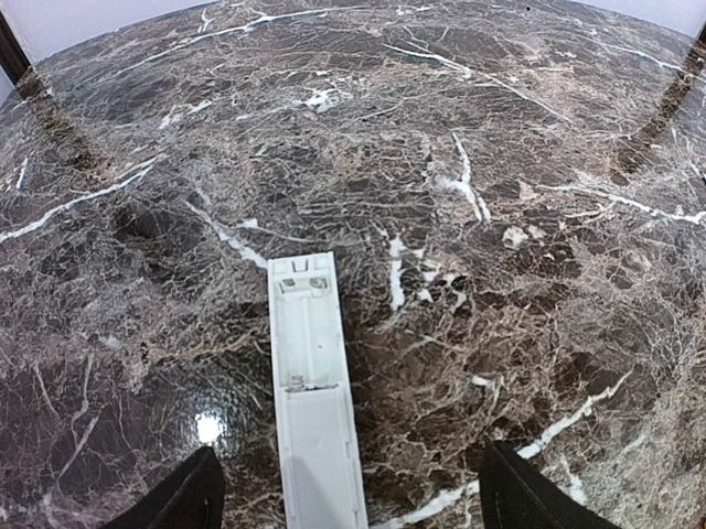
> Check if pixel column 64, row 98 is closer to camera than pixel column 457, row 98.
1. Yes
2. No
2. No
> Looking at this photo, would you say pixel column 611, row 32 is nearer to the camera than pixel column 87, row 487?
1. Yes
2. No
2. No
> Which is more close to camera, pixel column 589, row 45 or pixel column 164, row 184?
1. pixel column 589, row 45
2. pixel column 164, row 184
2. pixel column 164, row 184
